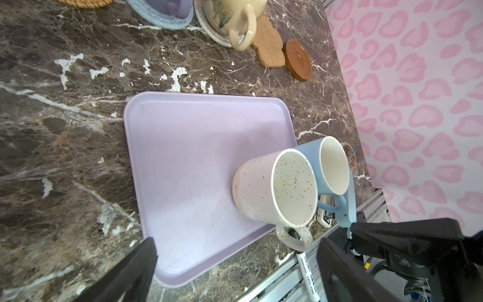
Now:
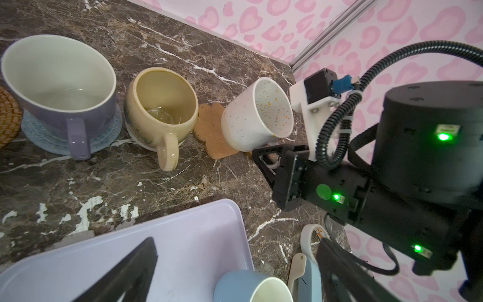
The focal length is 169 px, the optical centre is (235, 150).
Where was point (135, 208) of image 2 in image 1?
[210, 86]
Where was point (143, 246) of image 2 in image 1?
on the gripper
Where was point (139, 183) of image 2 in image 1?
[211, 67]
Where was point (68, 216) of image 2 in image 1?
[165, 76]
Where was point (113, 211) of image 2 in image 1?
[195, 83]
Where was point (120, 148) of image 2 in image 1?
[193, 33]
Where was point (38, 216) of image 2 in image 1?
[145, 69]
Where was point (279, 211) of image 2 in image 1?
[315, 126]
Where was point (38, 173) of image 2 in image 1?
[138, 34]
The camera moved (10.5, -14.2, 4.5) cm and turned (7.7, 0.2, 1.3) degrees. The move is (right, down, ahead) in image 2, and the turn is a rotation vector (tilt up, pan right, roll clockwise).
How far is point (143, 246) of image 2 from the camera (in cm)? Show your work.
Same point in image 1: it moves with the camera, so can't triangulate
Depth by eye ~ 8.4 cm
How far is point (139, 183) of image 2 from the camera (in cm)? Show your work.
Same point in image 1: (211, 67)
Lens distortion: small, but non-square pixels can throw off triangulation
Depth by eye ~ 26.6 cm
